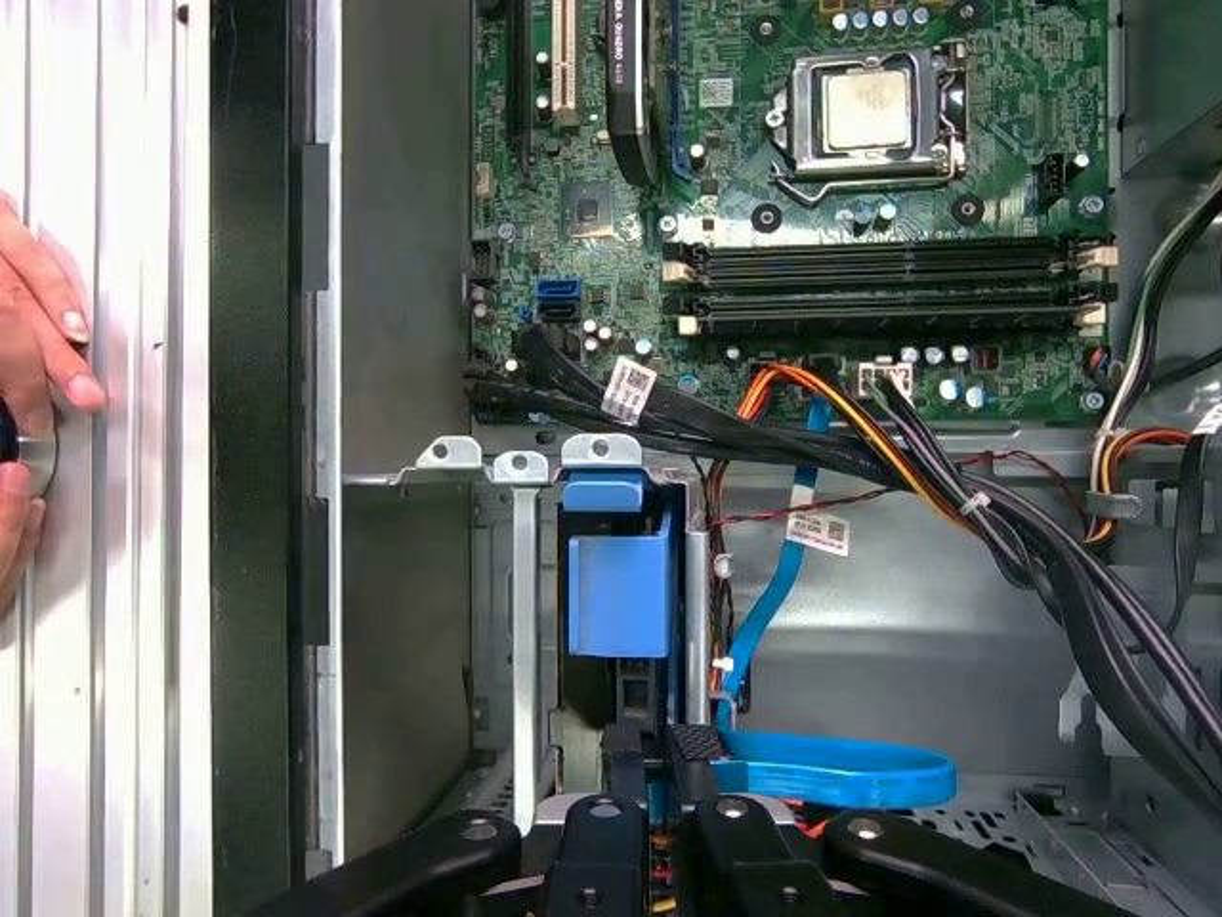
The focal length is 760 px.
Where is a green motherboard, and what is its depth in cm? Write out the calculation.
Position in the image: (562, 214)
Edge pixels: (474, 212), (1108, 212)
Size in pixels = 1108 - 474 = 634 px
Real size ≈ 24.6 cm
Distance from the camera = focal length * real size / size in pixels = 760 * 24.6 / 634 = 29.5 cm
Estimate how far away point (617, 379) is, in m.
0.236
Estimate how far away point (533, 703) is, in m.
0.172
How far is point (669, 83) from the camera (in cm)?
27.5
